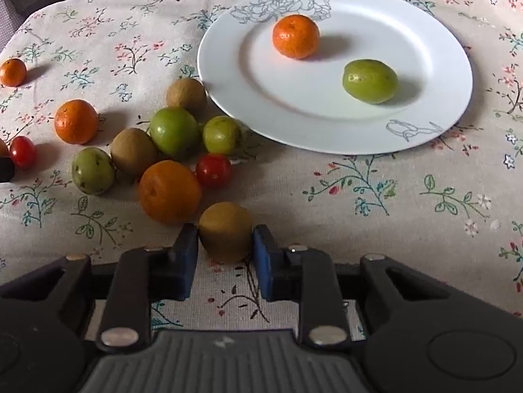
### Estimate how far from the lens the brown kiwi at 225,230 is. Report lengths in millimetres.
Roughly 138 mm

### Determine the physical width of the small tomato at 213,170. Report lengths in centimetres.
Roughly 2.0 cm

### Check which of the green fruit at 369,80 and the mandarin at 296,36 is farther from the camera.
The mandarin

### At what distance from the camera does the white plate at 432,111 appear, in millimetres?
Roughly 194 mm

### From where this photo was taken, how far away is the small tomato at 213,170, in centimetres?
Roughly 18.4 cm

